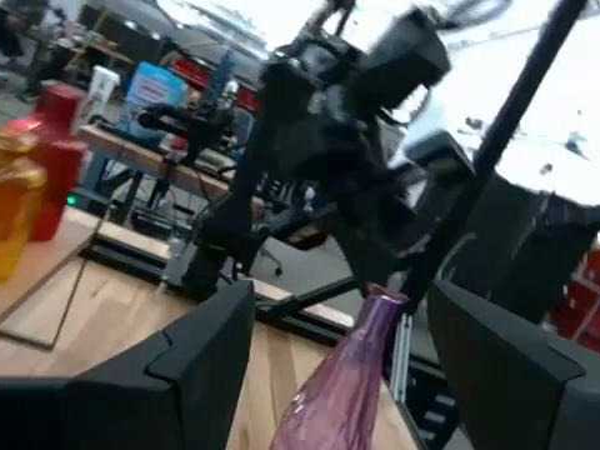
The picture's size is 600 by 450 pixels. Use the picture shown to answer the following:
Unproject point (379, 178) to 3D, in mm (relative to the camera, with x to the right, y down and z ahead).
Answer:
(65, -38, 332)

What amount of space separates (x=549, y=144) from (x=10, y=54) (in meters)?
6.162

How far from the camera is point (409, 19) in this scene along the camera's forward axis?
0.348 m

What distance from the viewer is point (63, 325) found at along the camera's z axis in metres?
0.486

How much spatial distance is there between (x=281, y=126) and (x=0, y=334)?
0.458 m

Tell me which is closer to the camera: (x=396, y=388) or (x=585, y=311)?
(x=396, y=388)

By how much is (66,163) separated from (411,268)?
1.885 ft

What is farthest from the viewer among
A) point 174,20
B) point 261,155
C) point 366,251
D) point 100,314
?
point 174,20

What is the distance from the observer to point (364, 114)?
0.368 metres

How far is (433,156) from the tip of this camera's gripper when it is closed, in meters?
0.233

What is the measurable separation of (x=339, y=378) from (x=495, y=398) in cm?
21.6

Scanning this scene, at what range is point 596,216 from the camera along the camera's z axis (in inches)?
28.34

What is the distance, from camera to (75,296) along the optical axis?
0.550 metres

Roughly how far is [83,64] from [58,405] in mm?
6139

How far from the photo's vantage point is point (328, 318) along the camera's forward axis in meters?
0.830

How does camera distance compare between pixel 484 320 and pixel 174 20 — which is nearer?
pixel 484 320

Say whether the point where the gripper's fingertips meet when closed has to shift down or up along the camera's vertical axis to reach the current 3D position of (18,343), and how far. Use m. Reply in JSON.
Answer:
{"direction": "down", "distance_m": 0.105}

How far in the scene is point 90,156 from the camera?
1.652m

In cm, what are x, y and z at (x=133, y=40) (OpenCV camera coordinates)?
(-211.9, -234.4, 518.3)

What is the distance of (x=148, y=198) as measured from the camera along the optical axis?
2.661m

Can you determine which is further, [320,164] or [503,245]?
[503,245]

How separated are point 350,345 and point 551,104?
4.771 meters

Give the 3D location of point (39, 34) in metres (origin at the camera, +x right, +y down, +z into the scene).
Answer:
(-3.073, -2.249, 4.822)

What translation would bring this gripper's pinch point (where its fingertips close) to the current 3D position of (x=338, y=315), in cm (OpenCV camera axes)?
(7.0, 17.6, 76.4)

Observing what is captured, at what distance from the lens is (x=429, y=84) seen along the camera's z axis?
34.3 cm

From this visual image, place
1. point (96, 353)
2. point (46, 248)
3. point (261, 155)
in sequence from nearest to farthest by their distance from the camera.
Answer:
1. point (46, 248)
2. point (96, 353)
3. point (261, 155)

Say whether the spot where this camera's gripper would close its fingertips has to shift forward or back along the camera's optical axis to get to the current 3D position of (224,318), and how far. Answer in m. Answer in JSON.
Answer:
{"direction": "back", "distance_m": 0.028}
